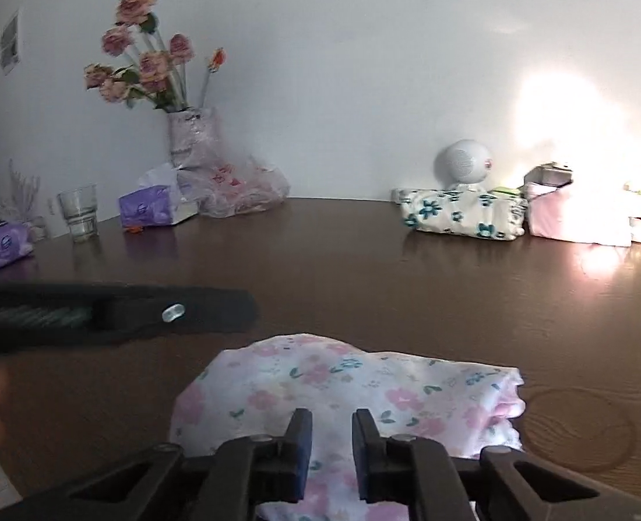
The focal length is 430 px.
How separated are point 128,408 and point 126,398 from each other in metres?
0.014

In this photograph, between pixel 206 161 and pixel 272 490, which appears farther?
pixel 206 161

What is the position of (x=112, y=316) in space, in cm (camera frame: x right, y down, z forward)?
(-5.9, 1.4, 11.4)

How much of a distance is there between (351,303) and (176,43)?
87.4 cm

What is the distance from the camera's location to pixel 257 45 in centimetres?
98.4

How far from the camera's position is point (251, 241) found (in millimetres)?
657

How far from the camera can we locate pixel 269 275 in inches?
19.64

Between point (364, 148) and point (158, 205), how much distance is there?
44.4cm

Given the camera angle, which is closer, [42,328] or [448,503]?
[448,503]

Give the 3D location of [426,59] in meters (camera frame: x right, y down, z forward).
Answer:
(0.200, -0.399, 0.774)

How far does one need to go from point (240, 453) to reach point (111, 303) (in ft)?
0.195

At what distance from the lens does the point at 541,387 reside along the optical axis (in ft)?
0.823

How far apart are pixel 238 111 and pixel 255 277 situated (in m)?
0.720

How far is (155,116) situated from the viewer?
128.2cm

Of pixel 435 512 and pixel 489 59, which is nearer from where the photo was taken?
pixel 435 512

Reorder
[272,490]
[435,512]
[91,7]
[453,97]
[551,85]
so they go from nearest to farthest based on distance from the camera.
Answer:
[435,512], [272,490], [551,85], [453,97], [91,7]

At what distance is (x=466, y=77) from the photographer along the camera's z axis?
0.742 meters

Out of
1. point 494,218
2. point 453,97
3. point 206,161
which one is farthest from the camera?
point 206,161

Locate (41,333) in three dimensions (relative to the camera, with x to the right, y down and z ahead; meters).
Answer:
(-0.074, 0.017, 0.096)

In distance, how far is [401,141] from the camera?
862 mm

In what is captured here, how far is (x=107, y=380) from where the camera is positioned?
30.5 centimetres

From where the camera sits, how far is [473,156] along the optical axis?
721 mm

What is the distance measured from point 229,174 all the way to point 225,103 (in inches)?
9.84
